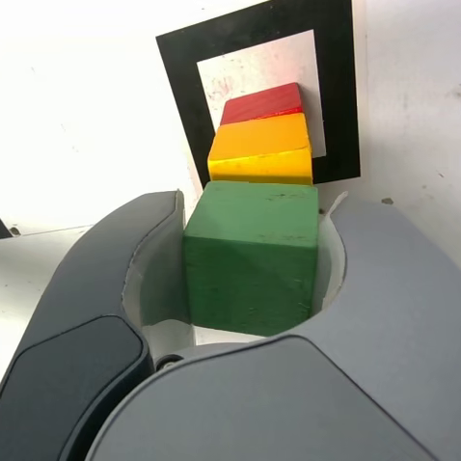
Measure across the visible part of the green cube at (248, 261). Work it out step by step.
Real size ≈ 5.1 cm
Edges: (245, 332), (253, 184)
Apparent size = √((253 − 245)² + (332 − 184)²) = 148 px
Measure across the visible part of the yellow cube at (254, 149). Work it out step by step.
Real size ≈ 4.1 cm
Edges: (211, 149), (311, 149)
Apparent size = 311 − 211 = 100 px
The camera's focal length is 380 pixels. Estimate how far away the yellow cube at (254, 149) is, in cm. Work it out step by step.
Distance from the camera = focal length × real size ÷ apparent size = 380 × 4.1 ÷ 100 = 15.6 cm
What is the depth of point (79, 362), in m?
0.067
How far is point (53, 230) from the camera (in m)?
0.298
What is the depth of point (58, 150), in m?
0.254
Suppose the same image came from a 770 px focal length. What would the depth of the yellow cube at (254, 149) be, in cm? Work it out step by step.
Distance from the camera = focal length × real size ÷ apparent size = 770 × 4.1 ÷ 100 = 31.6 cm
